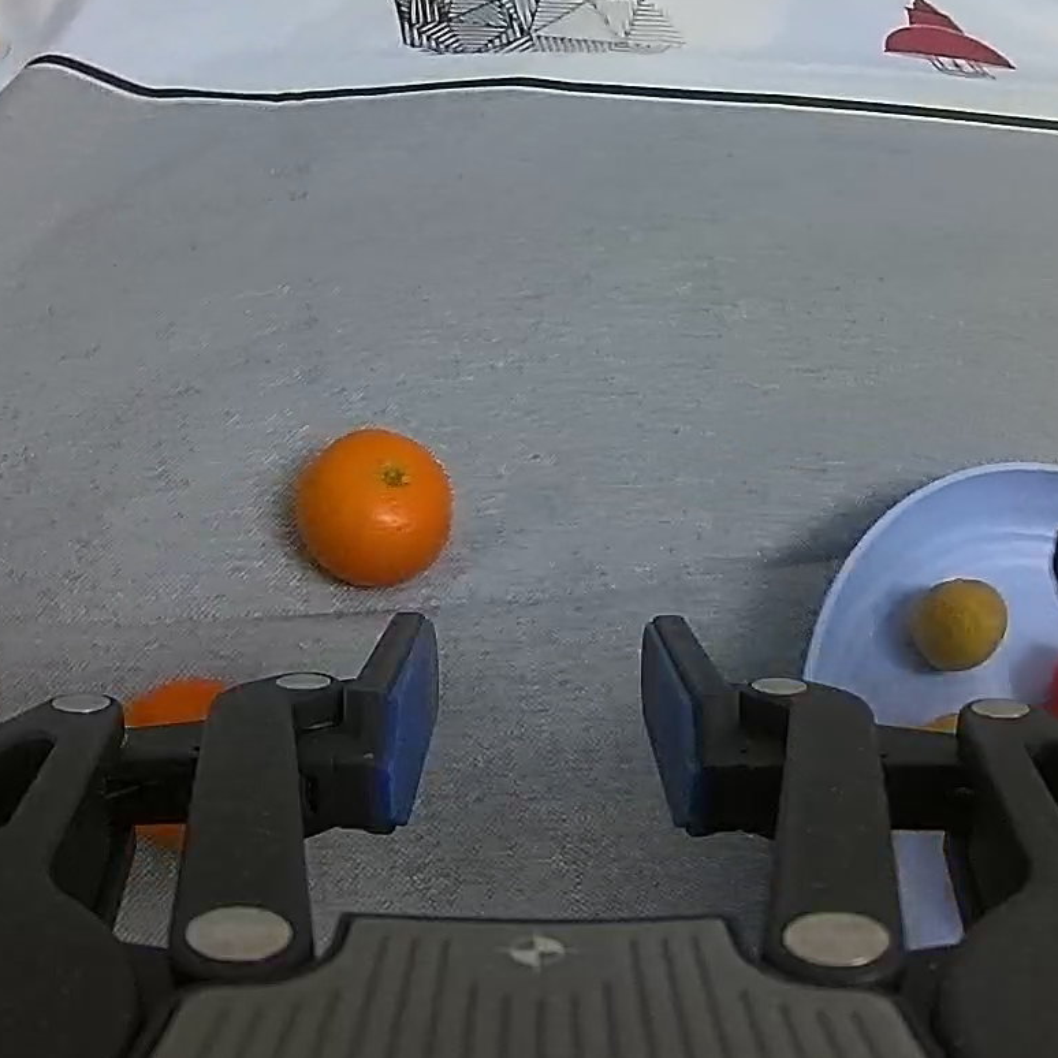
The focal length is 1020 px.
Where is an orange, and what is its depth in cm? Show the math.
Position in the image: (369, 500)
Edges: (371, 429), (371, 587)
Size in pixels = 587 - 429 = 158 px
Real size ≈ 3.9 cm
Depth = focal length × real size / size in pixels = 1020 × 3.9 / 158 = 25.2 cm
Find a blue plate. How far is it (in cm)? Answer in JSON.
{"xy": [984, 525], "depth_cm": 28.9}
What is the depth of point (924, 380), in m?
0.339
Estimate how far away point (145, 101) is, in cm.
34.4
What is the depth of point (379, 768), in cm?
10.1
